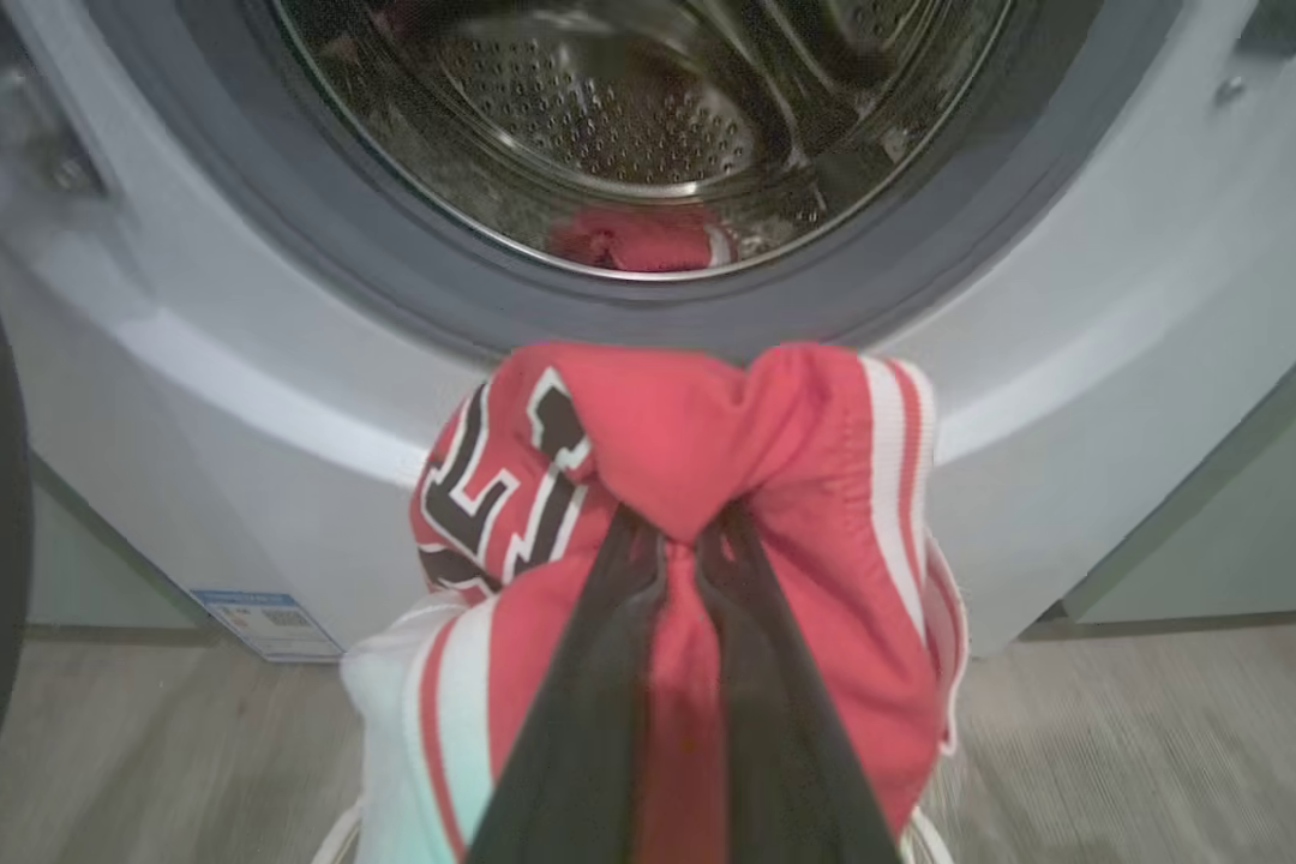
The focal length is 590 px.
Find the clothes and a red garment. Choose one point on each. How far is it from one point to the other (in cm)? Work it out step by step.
Clothes: at (679, 432), depth ≈ 9.2 cm
Red garment: at (637, 238), depth ≈ 35.9 cm
Difference in the image plane ≈ 11.5 cm
Depth difference = 35.9 - 9.2 = 26.7 cm
Distance = sqrt(difference in the image plane^2 + depth difference^2) = sqrt(11.5^2 + 26.7^2) = 29.1 cm
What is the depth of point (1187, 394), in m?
0.268
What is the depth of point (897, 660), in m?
0.089
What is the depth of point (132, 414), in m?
0.258
